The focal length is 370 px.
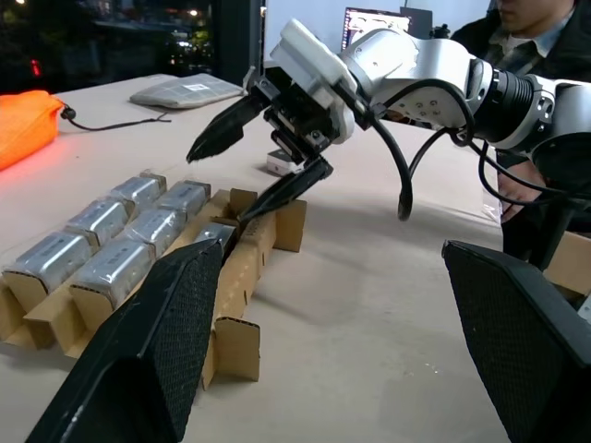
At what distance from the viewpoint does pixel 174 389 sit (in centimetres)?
6.6

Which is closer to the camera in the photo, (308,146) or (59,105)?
(308,146)

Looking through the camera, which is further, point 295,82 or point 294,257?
point 294,257

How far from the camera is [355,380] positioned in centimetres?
21.9

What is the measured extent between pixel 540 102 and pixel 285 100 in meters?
0.21

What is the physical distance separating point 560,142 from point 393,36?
0.525 ft

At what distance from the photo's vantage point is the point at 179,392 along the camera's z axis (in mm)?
68

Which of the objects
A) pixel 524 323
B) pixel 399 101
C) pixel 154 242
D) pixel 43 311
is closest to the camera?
pixel 524 323

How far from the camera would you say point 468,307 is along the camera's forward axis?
0.288 ft

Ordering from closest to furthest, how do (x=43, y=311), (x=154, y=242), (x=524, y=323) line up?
1. (x=524, y=323)
2. (x=43, y=311)
3. (x=154, y=242)

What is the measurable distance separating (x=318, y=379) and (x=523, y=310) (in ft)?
0.56

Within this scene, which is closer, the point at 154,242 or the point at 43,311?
the point at 43,311

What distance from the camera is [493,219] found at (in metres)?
0.41

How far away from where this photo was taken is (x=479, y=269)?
0.273 ft

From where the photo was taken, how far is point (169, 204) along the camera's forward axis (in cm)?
28.1

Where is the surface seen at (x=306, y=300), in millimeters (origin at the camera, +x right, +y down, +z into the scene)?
(8, 58, 274)

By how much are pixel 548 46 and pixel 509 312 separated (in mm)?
1062

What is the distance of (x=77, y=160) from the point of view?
0.45 meters

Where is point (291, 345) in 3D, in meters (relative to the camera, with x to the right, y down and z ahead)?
(-0.003, 0.080, 0.237)

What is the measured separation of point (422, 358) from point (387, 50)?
0.718 feet

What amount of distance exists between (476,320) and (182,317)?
0.07 m

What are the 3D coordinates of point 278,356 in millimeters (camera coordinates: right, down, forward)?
(-11, 84, 228)

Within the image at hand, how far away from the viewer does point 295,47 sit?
0.681ft
